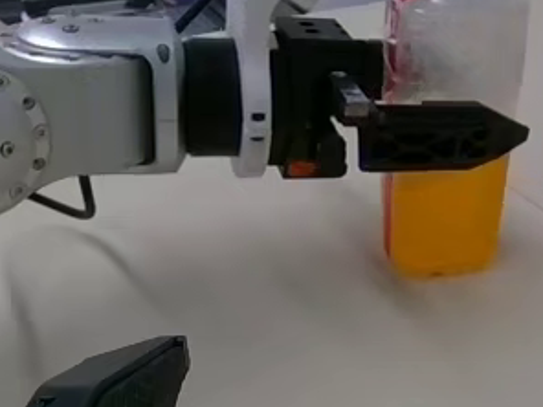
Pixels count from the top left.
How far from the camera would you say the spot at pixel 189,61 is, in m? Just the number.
0.302

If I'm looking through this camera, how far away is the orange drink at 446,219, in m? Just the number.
0.330

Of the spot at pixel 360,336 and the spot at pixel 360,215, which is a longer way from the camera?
spot at pixel 360,215

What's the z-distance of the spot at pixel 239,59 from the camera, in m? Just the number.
0.298

